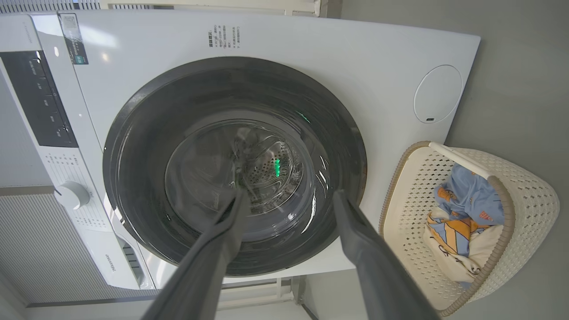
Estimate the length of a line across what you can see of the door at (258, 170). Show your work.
Actual span ≈ 44.5 cm
Edges: (107, 139), (363, 192)
Span in the image = √((363 - 107)² + (192 - 139)²) = 261 px
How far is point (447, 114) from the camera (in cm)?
43.0
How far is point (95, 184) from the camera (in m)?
0.385
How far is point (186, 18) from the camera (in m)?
0.295
